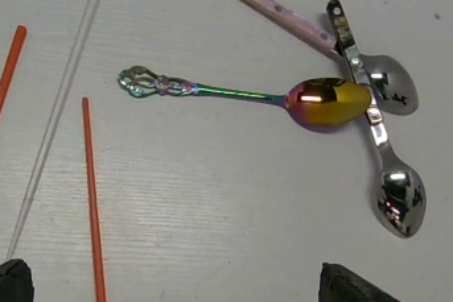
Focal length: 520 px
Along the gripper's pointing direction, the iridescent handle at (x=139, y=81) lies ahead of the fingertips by 10.1in.
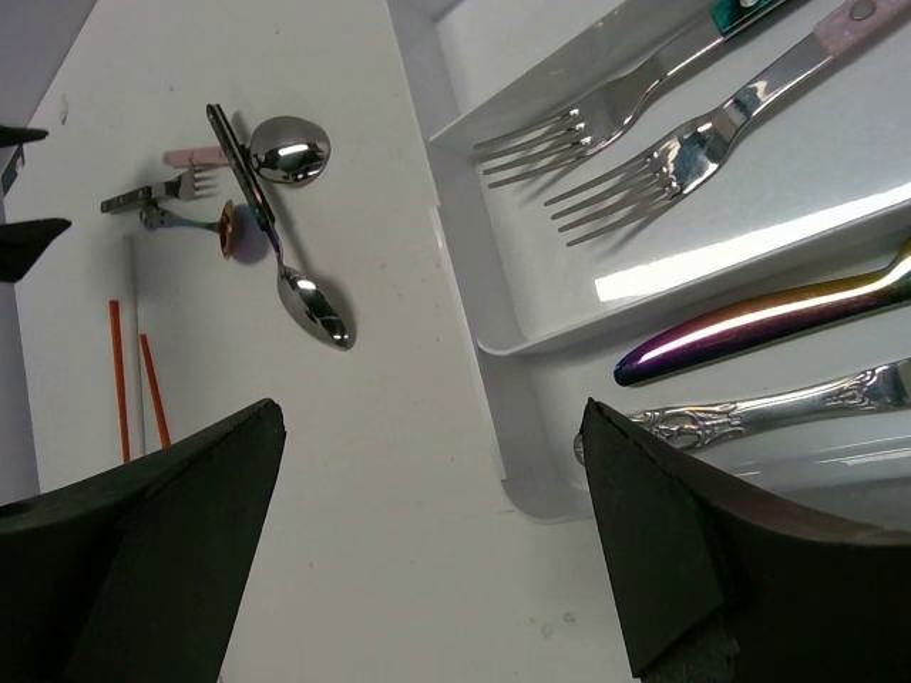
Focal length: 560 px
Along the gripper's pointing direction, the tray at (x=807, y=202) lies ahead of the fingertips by 2.9in.
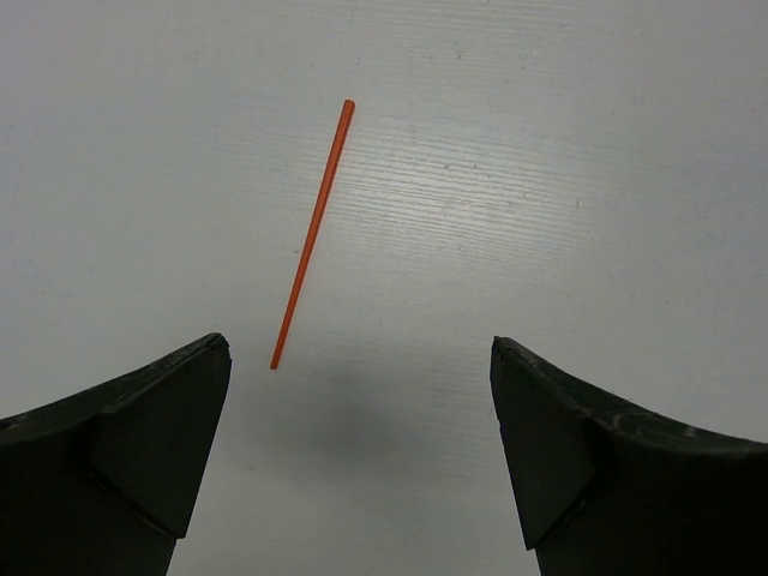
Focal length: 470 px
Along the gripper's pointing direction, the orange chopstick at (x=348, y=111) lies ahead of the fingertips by 8.2in.
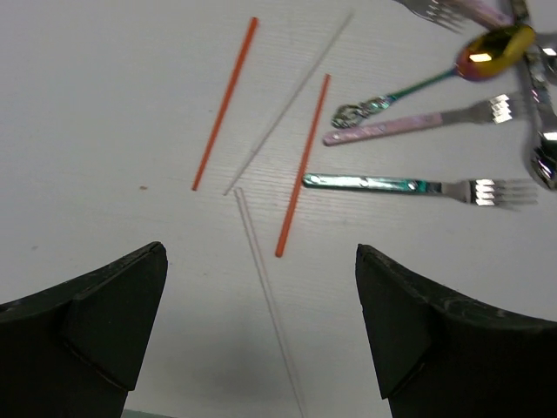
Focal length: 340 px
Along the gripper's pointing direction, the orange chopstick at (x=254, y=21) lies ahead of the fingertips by 11.6in.
